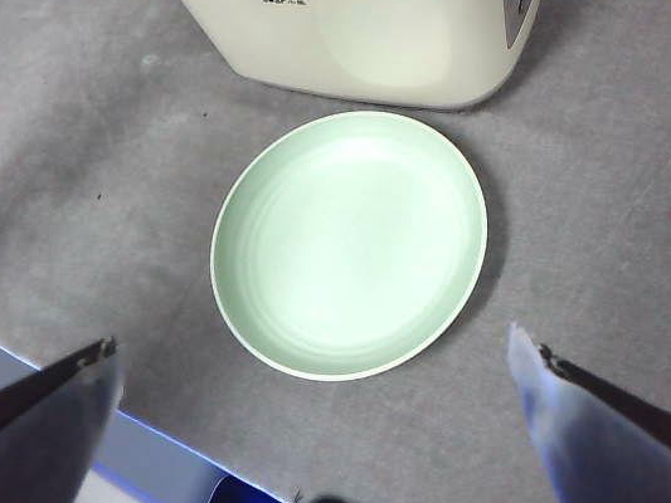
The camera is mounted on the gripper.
Question: The pale mint-green plate width? (Unit: mm)
Answer: 197 mm

Question: Distance from the pale mint-green plate at (351, 232) to the toaster at (409, 24)? (Unit: mm)
Answer: 145 mm

Question: The pale mint-green plate — depth? (Unit: mm)
Answer: 408 mm

Question: how far away is the toaster from the camera in this shot
(Unit: mm)
Answer: 332 mm

